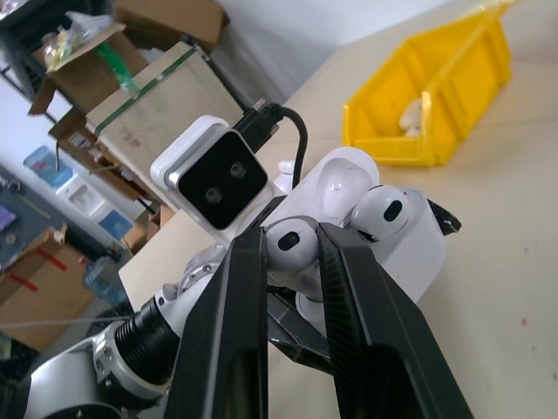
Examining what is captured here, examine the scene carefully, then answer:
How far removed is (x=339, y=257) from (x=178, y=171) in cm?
11.0

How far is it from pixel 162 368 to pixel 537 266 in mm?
262

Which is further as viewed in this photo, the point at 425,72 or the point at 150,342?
the point at 425,72

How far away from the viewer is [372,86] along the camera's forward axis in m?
0.41

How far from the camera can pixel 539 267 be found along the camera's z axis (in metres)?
0.22

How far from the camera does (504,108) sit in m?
0.35

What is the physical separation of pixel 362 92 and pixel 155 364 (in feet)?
1.15

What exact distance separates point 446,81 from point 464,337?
0.729 feet

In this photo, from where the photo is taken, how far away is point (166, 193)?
0.17 m

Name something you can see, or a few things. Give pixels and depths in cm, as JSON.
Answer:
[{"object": "single earbud", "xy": [289, 240], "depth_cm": 10.6}]

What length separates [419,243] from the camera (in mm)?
112

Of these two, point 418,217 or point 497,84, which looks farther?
point 497,84

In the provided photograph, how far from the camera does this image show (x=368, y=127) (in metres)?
0.41

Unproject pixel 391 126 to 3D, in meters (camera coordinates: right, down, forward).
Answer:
(0.146, -0.104, 0.427)

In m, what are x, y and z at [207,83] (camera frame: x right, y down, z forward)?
(-0.231, -0.433, 1.180)

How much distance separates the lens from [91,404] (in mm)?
233

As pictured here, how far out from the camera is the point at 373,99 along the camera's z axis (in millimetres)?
415

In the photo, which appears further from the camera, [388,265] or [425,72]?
[425,72]
